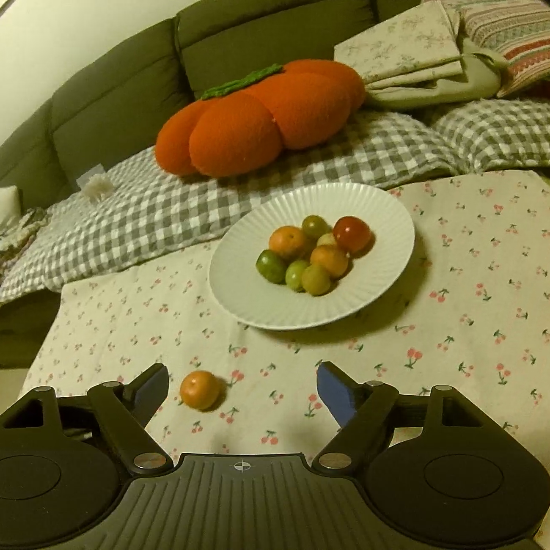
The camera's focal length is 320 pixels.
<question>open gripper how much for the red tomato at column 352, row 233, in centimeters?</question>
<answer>4 cm.</answer>
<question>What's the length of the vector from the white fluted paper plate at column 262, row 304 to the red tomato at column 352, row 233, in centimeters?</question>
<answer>11 cm.</answer>
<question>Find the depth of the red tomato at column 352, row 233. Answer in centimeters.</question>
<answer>28 cm.</answer>
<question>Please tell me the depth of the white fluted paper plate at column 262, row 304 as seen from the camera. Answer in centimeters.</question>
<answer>29 cm.</answer>
